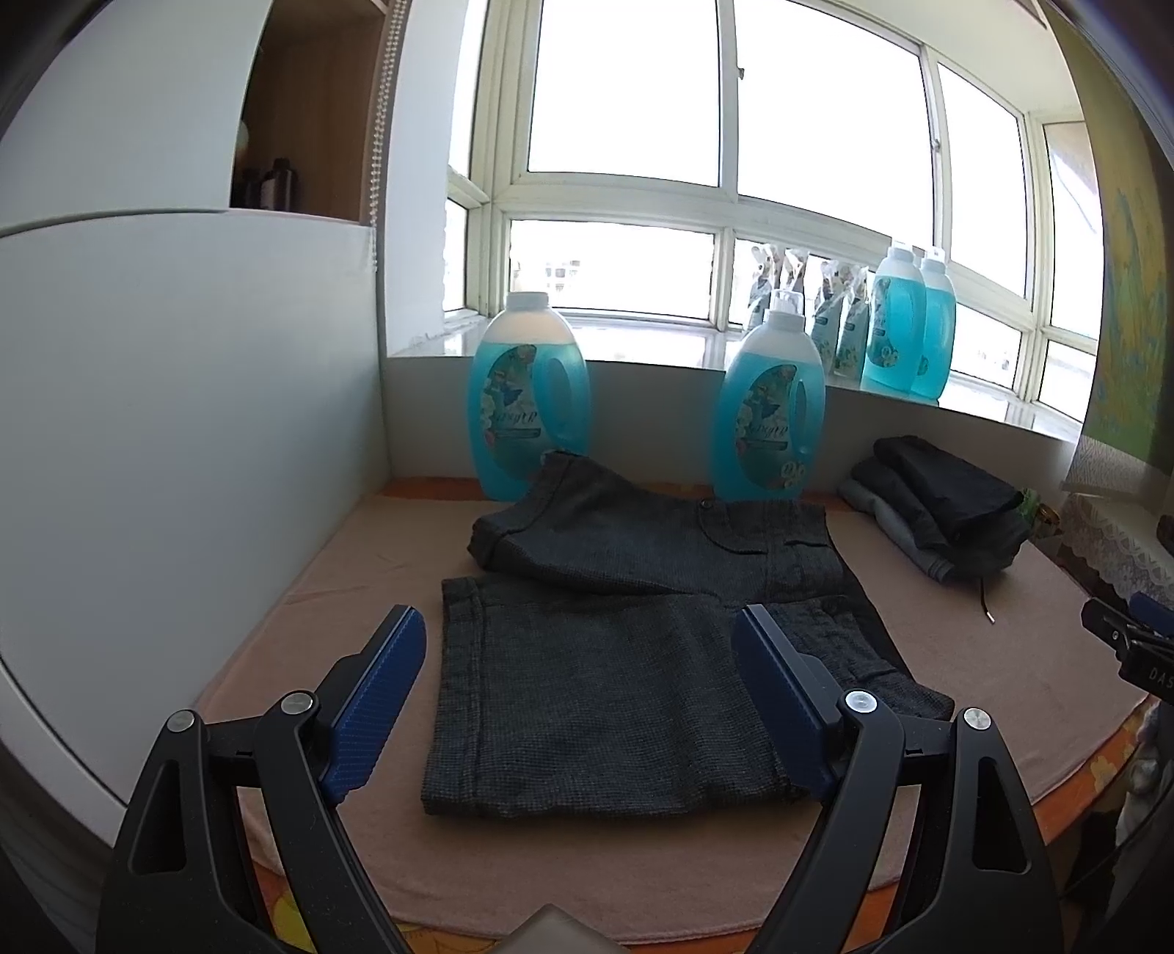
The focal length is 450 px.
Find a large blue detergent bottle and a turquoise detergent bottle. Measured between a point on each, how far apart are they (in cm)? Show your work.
Large blue detergent bottle: at (527, 382), depth ≈ 55.8 cm
Turquoise detergent bottle: at (899, 289), depth ≈ 64.1 cm
Gap in the image plane ≈ 72.4 cm
Depth gap = 64.1 - 55.8 = 8.3 cm
Straight-line distance = √(gap in the image plane² + depth gap²) = √(72.4² + 8.3²) = 72.9 cm
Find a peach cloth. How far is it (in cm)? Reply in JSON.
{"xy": [532, 856], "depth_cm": 19.8}
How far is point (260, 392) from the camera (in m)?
0.353
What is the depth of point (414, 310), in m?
0.701
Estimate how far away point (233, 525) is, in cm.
32.5
